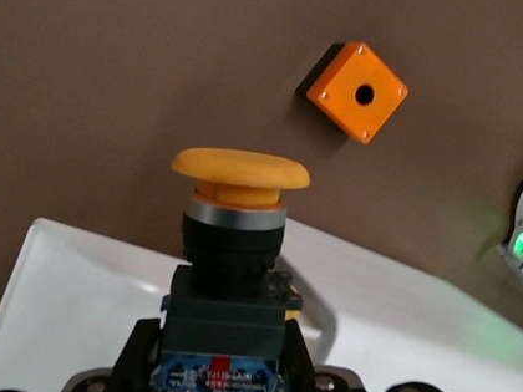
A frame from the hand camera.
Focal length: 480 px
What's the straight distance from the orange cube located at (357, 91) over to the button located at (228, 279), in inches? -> Estimated: 15.6 in.
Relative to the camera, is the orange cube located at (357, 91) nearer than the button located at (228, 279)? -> no
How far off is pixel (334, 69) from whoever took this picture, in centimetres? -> Approximately 48.0 cm.
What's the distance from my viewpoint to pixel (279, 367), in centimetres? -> Its depth is about 13.5 cm.
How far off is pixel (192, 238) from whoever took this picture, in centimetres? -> The camera is 13.0 cm from pixel (192, 238).
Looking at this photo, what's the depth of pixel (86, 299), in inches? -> That's 11.5 in.
